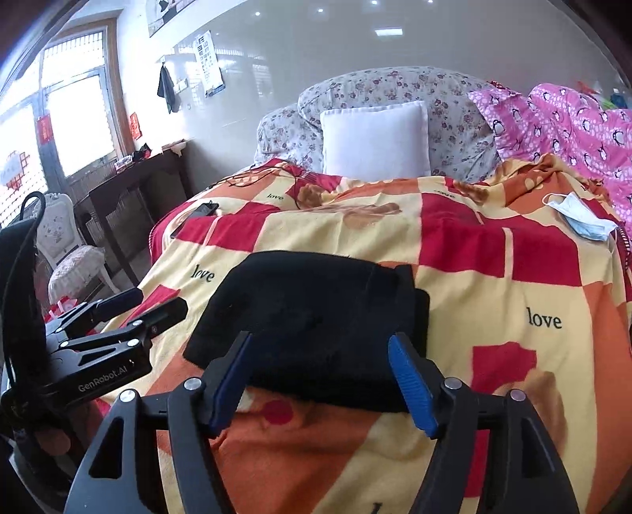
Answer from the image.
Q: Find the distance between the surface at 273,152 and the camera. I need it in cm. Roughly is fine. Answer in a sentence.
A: Along the camera's viewing axis, the surface at 273,152 is 101 cm out.
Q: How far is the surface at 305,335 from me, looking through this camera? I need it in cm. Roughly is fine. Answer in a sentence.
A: Along the camera's viewing axis, the surface at 305,335 is 20 cm out.
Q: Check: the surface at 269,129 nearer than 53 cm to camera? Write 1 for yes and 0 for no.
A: 0
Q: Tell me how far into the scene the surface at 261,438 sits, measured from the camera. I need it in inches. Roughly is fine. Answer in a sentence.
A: Relative to the camera, the surface at 261,438 sits at a depth of 6 in.
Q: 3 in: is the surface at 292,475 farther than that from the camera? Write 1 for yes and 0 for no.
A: 1
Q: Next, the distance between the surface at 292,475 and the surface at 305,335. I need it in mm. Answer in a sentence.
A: Taking depth into account, the surface at 292,475 and the surface at 305,335 are 118 mm apart.
